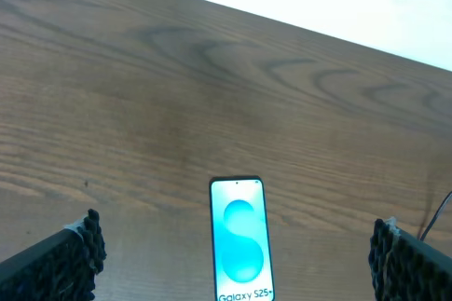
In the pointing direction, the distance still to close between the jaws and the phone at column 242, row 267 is 7.7 inches.
